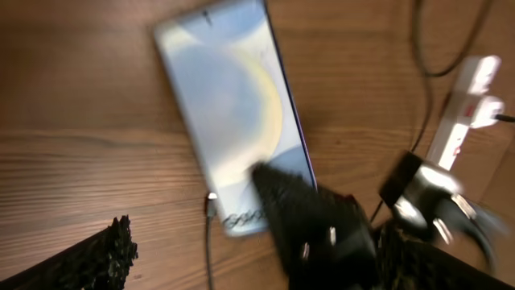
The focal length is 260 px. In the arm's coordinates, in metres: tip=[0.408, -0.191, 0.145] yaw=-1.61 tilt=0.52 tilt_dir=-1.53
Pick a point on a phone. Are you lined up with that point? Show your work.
Phone: pixel (217, 45)
Where the gripper would land: (165, 120)
Gap right in the image ≈ 0.031 m
Gap up in the image ≈ 0.059 m
Image right, in the arm's axes = (cos(yaw), sin(yaw)) = (cos(-1.61), sin(-1.61)) = (-0.039, -0.999)
Image up, in the arm's axes = (-sin(yaw), cos(yaw)) = (0.999, -0.039)
Move = gap right × image right + gap up × image up = 0.031 × (-0.039, -0.999) + 0.059 × (0.999, -0.039) = (0.058, -0.033) m
Target = tip + move = (0.408, -0.191) + (0.058, -0.033) = (0.466, -0.224) m
Distance to move = √(0.058² + (-0.033)²) = 0.067 m
Lined up (within 0.02 m)? 0.067 ≥ 0.02, so no
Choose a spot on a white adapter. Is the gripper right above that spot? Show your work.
White adapter: pixel (472, 109)
Where the gripper would land: (165, 120)
Gap right in the image ≈ 0.435 m
Gap up in the image ≈ -0.035 m (as if seen from straight overhead; perspective puts the point's pixel above the landing spot)
Image right, in the arm's axes = (cos(yaw), sin(yaw)) = (cos(-1.61), sin(-1.61)) = (-0.039, -0.999)
Image up, in the arm's axes = (-sin(yaw), cos(yaw)) = (0.999, -0.039)
Move = gap right × image right + gap up × image up = 0.435 × (-0.039, -0.999) + (-0.035) × (0.999, -0.039) = (-0.052, -0.433) m
Target = tip + move = (0.408, -0.191) + (-0.052, -0.433) = (0.356, -0.624) m
Distance to move = √((-0.052)² + (-0.433)²) = 0.436 m
Lined up (within 0.02 m)? 0.436 ≥ 0.02, so no
